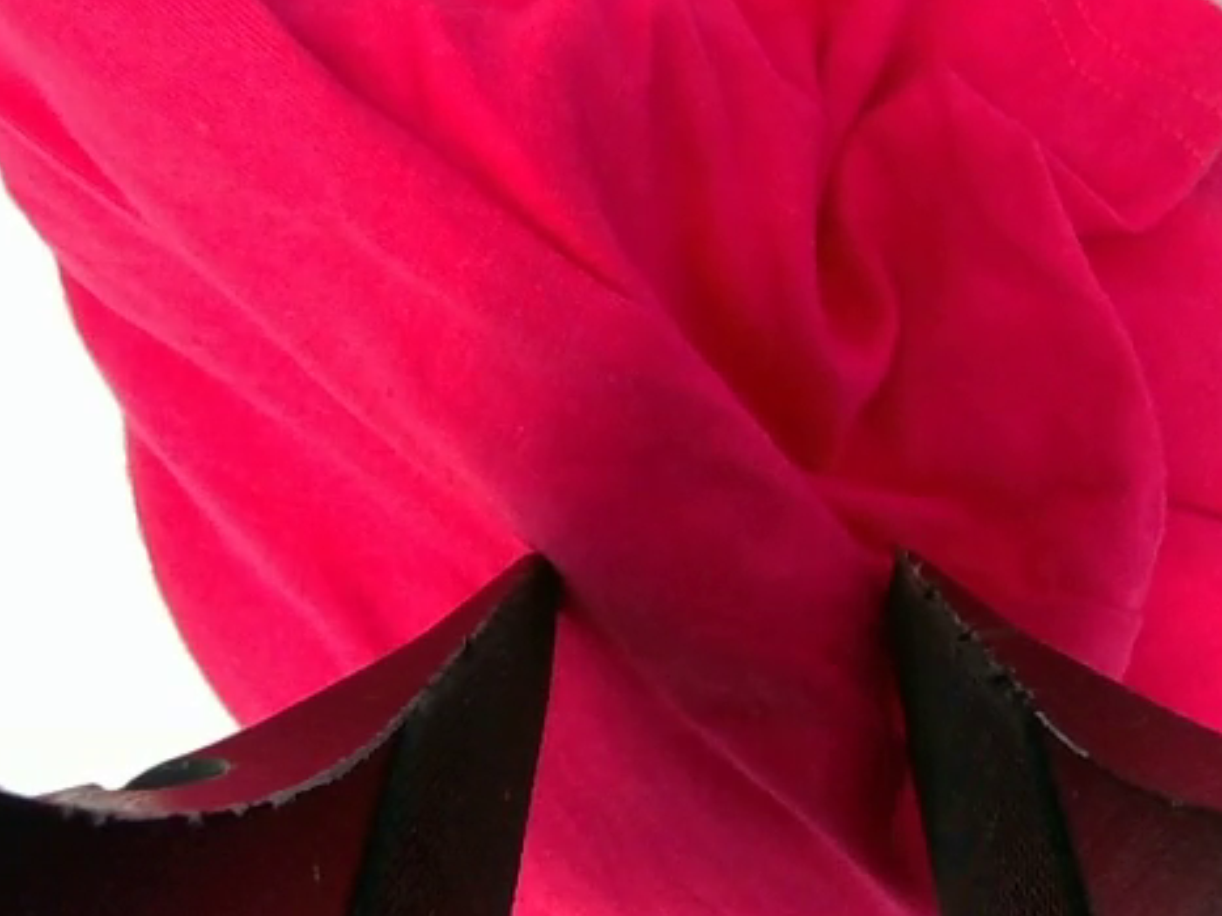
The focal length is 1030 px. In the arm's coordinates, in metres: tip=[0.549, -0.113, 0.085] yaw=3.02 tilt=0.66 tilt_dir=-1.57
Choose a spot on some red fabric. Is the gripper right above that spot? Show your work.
Red fabric: at (697, 192)
Where the gripper would land: (723, 553)
Error right in the image ~ -0.004 m
Error up in the image ~ 0.051 m
Image right, in the arm's axes = (cos(yaw), sin(yaw)) = (cos(3.02), sin(3.02)) = (-0.993, 0.121)
Image up, in the arm's axes = (-sin(yaw), cos(yaw)) = (-0.121, -0.993)
Move = error right * image right + error up * image up = -0.004 * (-0.993, 0.121) + 0.051 * (-0.121, -0.993) = (-0.002, -0.051) m
Target = tip + move = (0.549, -0.113) + (-0.002, -0.051) = (0.547, -0.164) m
Length of the move = sqrt((-0.002)**2 + (-0.051)**2) = 0.051 m
Lined up (within 0.02 m)? 0.051 >= 0.02, so no
